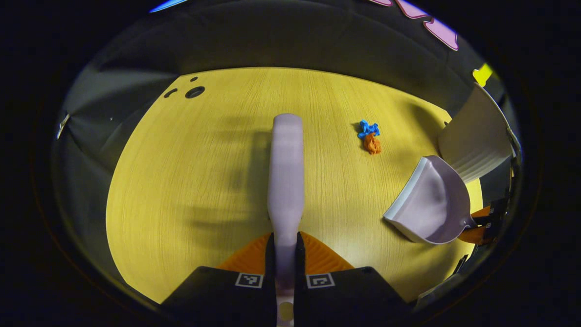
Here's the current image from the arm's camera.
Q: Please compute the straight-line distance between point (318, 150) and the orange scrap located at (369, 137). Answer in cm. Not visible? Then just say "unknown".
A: 10.1
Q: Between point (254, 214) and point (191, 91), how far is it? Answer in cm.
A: 36.7
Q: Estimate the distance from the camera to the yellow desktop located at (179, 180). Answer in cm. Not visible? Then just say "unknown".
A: 19.7
